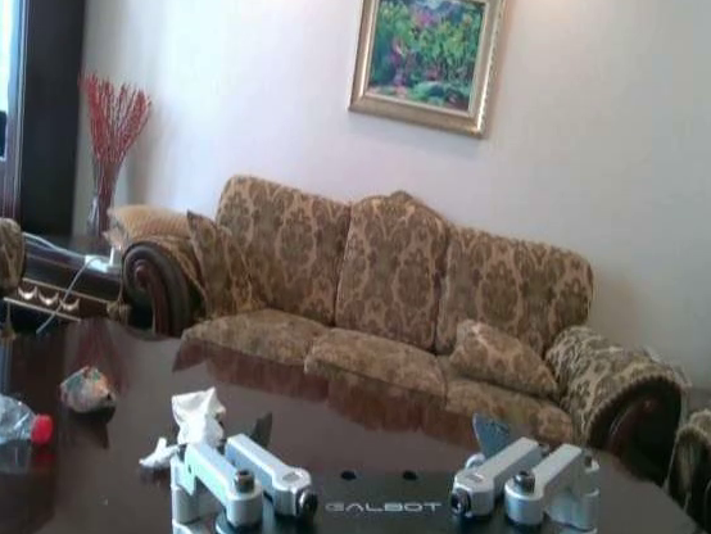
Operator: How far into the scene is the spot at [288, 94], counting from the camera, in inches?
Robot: 99.6 inches
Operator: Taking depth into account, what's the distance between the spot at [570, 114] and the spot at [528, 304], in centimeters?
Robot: 88.0 centimeters
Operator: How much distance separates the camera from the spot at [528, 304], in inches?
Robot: 81.3 inches
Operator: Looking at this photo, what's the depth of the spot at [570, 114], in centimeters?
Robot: 233.4 centimeters
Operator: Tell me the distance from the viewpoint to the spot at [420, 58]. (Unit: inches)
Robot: 95.3 inches
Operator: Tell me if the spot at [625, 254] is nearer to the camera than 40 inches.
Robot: no
